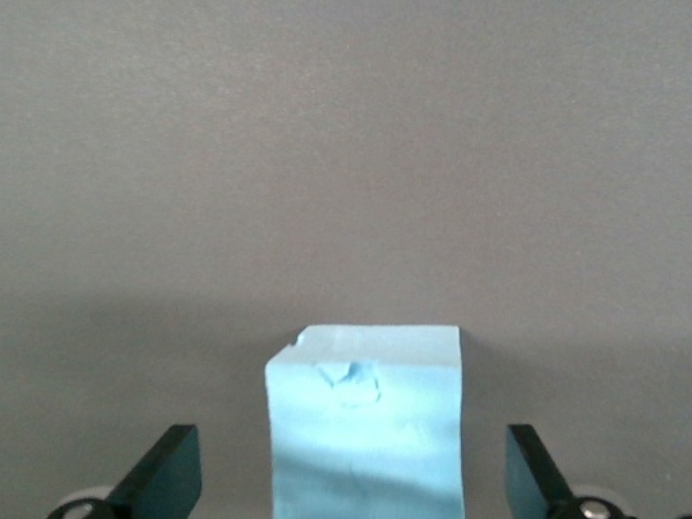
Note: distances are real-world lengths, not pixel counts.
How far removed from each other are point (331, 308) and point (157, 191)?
8.8 cm

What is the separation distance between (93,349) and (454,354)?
15.9 cm

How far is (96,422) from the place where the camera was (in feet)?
0.777

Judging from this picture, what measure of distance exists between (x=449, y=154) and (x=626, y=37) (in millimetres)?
79

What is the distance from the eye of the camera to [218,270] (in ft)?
0.728

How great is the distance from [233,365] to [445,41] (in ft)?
0.517

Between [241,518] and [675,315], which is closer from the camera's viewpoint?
[675,315]

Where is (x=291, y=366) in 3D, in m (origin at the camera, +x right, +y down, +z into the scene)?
(-0.016, 0.032, 0.158)

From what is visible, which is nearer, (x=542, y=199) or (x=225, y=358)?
(x=542, y=199)

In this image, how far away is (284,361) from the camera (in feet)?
0.531

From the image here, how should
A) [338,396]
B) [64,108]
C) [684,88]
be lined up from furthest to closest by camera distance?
1. [64,108]
2. [684,88]
3. [338,396]

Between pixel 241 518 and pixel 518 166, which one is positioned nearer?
pixel 518 166

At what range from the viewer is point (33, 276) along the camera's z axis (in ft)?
0.770

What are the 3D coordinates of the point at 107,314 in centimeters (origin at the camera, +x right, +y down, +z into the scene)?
(-10.3, 2.4, 23.1)

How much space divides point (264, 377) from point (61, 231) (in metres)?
0.108

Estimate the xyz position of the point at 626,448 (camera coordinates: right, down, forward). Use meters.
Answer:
(0.113, 0.076, 0.203)

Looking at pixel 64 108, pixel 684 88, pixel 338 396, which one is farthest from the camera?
pixel 64 108

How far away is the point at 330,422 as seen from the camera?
15.8 cm

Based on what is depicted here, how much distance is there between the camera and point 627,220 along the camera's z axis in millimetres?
195

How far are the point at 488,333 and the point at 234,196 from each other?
0.385 feet

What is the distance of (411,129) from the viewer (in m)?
0.205

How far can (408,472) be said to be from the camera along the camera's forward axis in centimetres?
15.5

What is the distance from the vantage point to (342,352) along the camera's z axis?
0.171m
